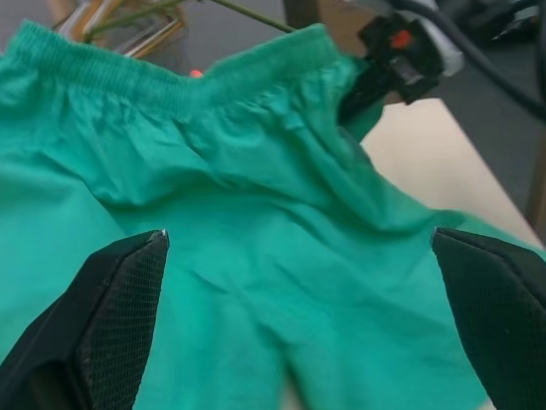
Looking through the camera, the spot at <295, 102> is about 25 cm away.
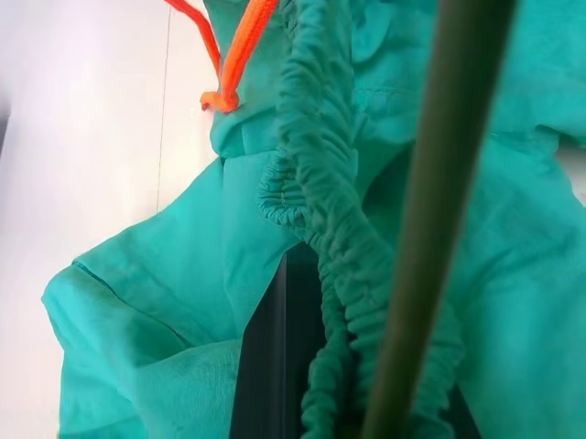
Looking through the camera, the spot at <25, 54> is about 35 cm away.
